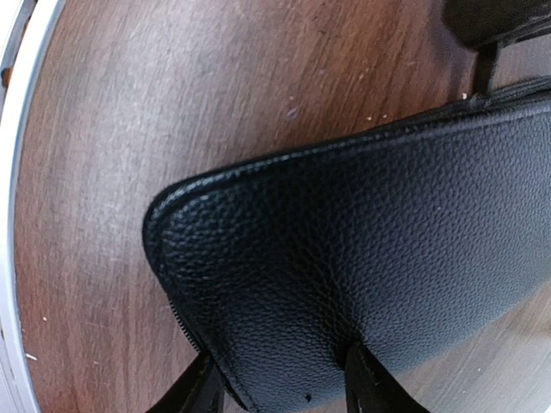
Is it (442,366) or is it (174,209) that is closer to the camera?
(174,209)

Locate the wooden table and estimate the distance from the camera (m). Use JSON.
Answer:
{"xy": [173, 103], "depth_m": 0.082}

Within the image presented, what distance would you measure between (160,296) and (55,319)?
0.054 metres

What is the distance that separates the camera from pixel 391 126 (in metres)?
0.086

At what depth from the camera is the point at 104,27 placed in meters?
0.071

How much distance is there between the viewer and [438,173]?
0.084 metres

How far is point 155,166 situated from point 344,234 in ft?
0.202

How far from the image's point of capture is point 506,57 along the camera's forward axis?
9.7 cm

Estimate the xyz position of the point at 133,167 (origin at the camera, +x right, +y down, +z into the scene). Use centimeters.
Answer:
(-4.7, -1.2, 8.4)

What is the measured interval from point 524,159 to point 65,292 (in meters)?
0.192

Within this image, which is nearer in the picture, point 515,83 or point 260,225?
point 260,225

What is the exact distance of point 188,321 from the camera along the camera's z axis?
3.29 inches

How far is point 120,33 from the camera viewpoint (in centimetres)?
7.3

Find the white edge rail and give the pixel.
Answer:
(15, 172)

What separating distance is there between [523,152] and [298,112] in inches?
3.67

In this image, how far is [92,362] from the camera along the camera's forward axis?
0.324 feet

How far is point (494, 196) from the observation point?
0.301 ft

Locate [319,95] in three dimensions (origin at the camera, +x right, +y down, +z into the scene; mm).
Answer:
(13, -35, 89)
